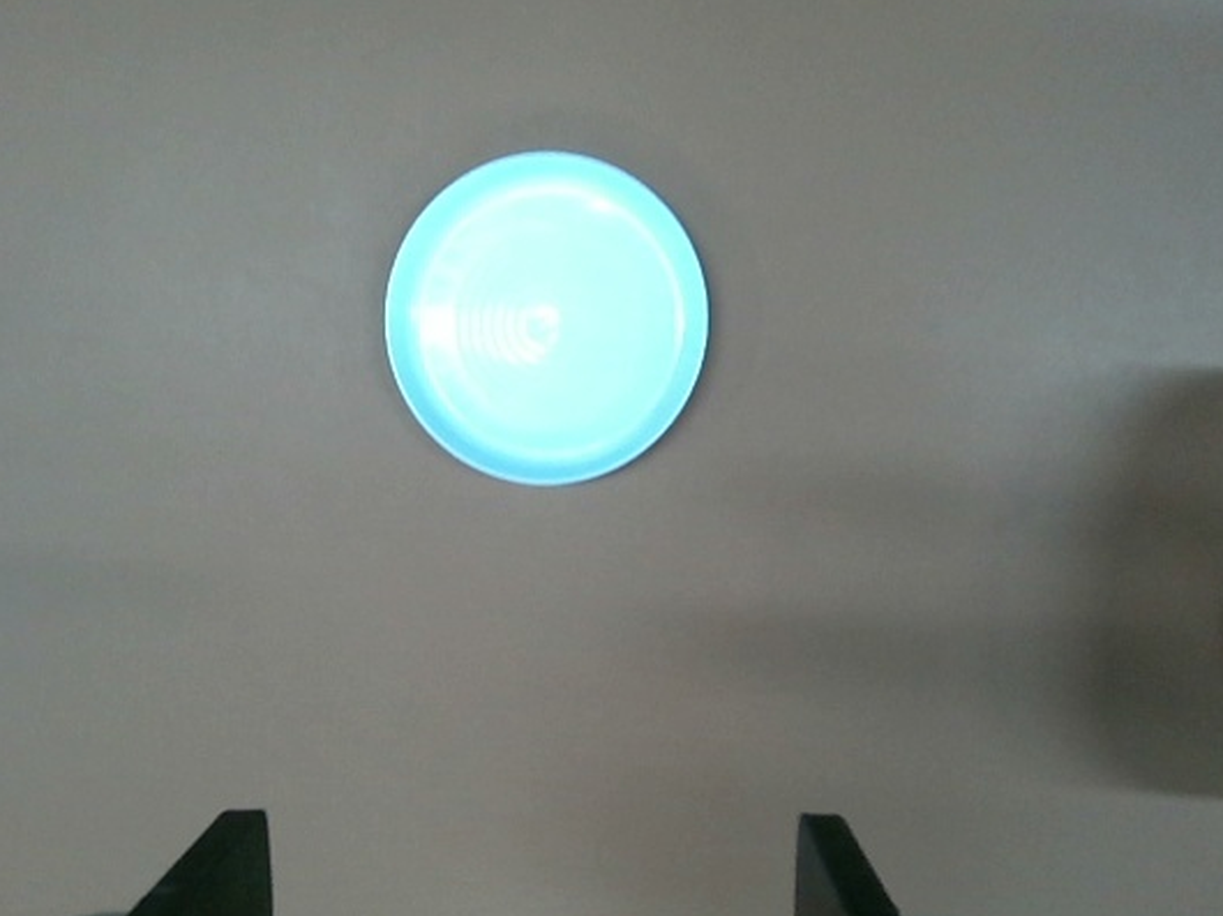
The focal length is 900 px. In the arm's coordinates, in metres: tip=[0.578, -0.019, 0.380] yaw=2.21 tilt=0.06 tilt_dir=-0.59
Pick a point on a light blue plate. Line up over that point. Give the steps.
Light blue plate: pixel (548, 317)
Going straight down, the gripper lands at: (611, 559)
Offset right in the image ≈ -0.034 m
Offset up in the image ≈ 0.145 m
Image right, in the arm's axes = (cos(yaw), sin(yaw)) = (cos(2.21), sin(2.21)) = (-0.597, 0.803)
Image up, in the arm's axes = (-sin(yaw), cos(yaw)) = (-0.803, -0.597)
Move = offset right × image right + offset up × image up = -0.034 × (-0.597, 0.803) + 0.145 × (-0.803, -0.597) = (-0.096, -0.114) m
Goal = tip + move = (0.578, -0.019) + (-0.096, -0.114) = (0.482, -0.133) m
Distance to move = √((-0.096)² + (-0.114)²) = 0.149 m
Lined up to begin with (within 0.02 m)? 0.149 ≥ 0.02, so no
